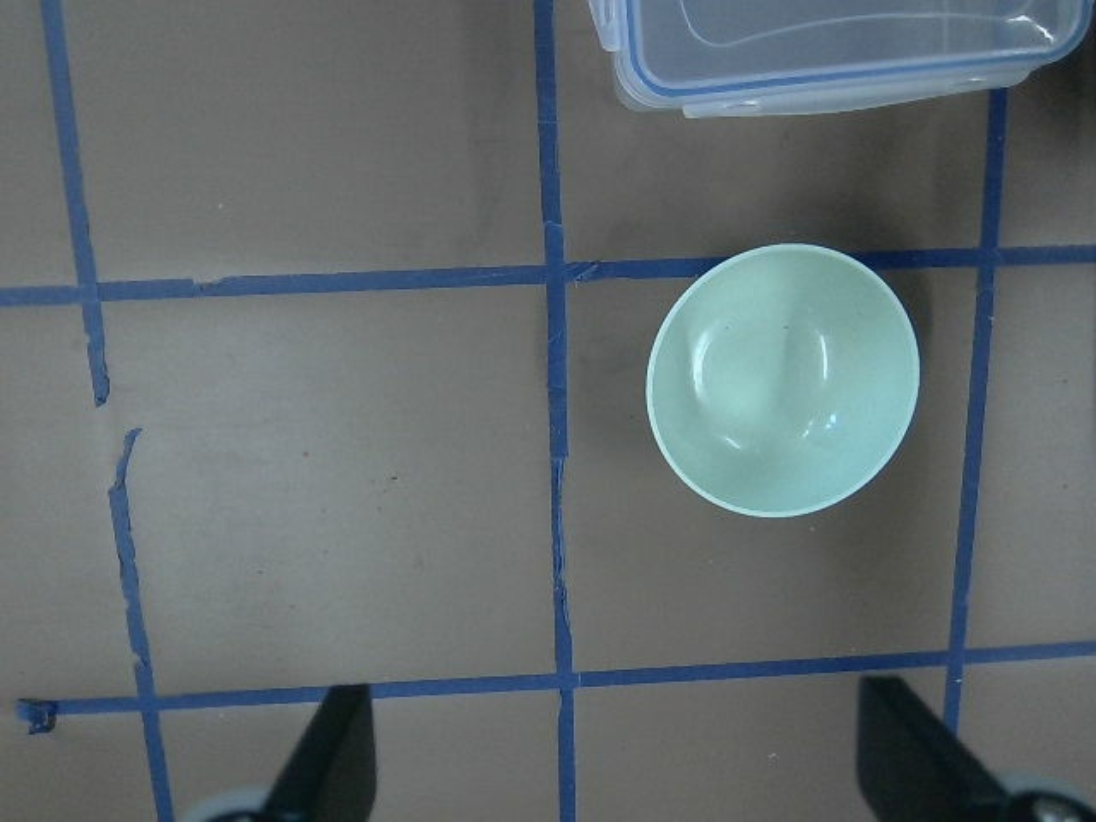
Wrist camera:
How wide should I open the fingers to get around the green bowl (cm)? Format: JSON
=> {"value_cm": 13.4}
Range to the green bowl (cm)? Format: JSON
=> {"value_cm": 44.3}
